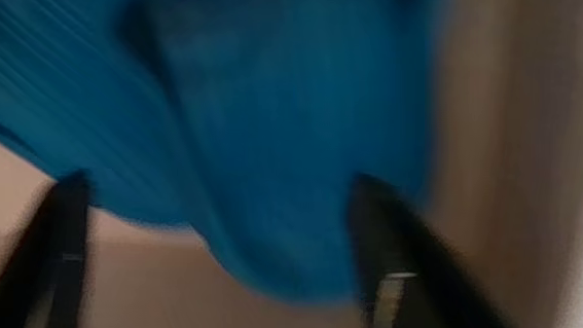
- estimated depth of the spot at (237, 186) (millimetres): 260
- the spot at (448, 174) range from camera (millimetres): 298
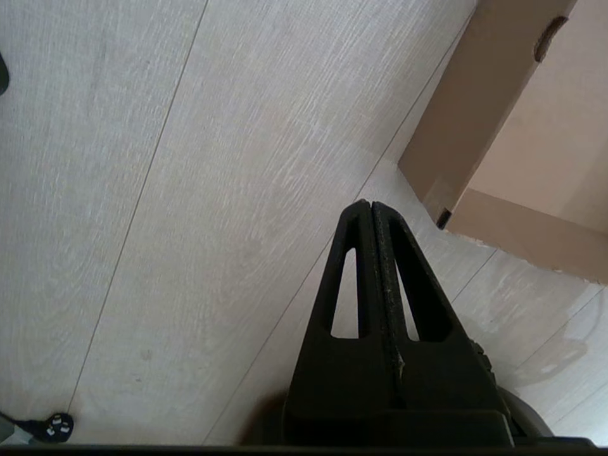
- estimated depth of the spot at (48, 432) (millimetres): 550
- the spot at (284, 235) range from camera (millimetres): 416
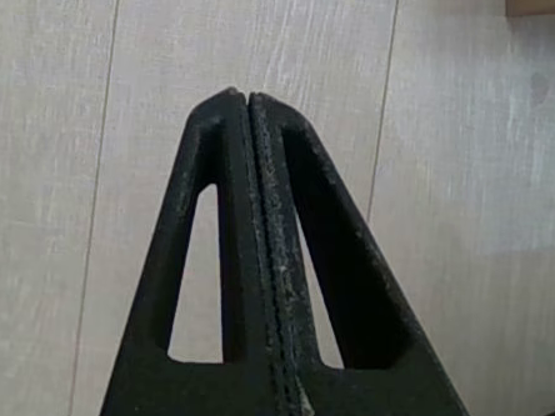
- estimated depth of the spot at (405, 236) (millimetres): 581
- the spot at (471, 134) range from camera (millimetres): 575
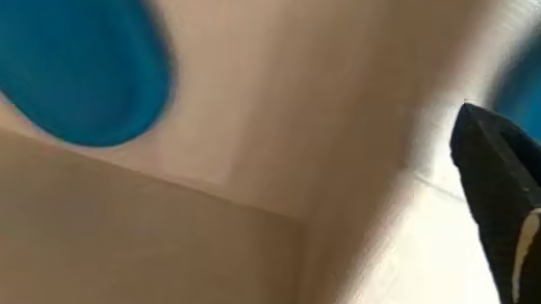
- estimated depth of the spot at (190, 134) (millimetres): 360
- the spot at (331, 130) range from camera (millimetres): 348
